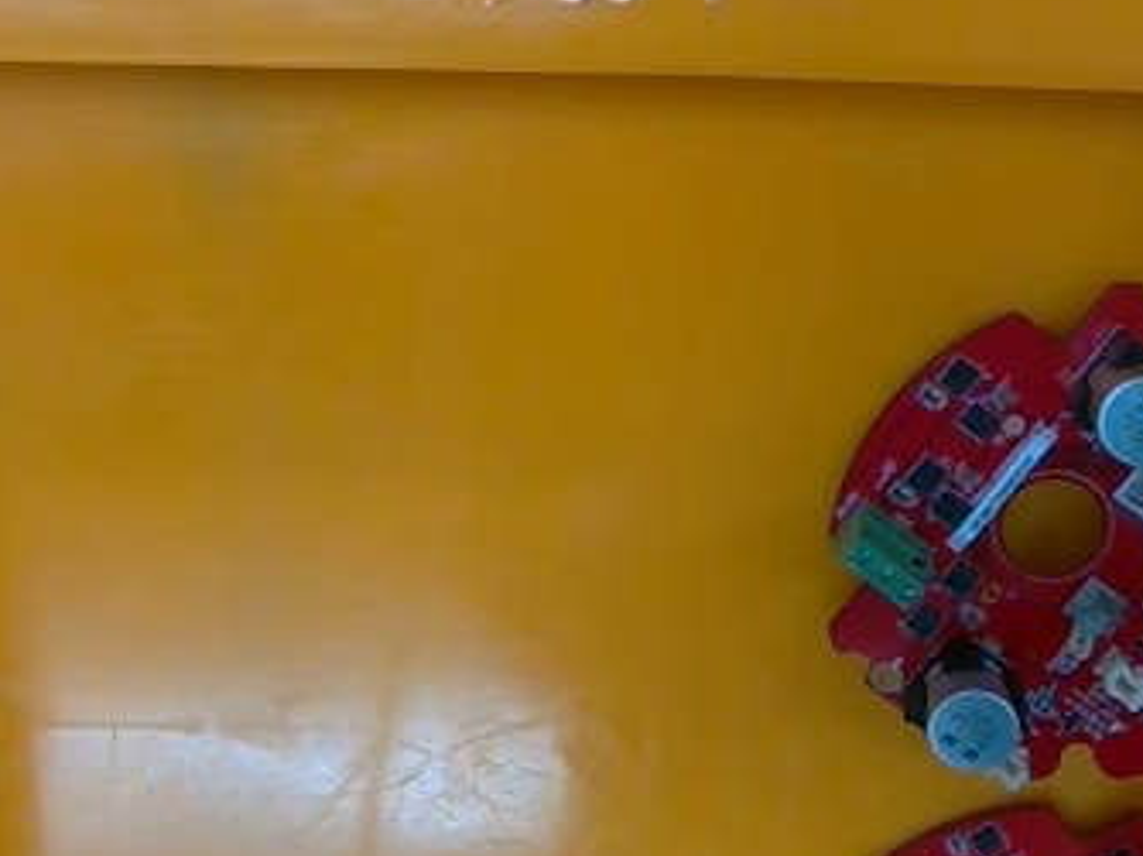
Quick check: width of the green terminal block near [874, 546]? 18 millimeters
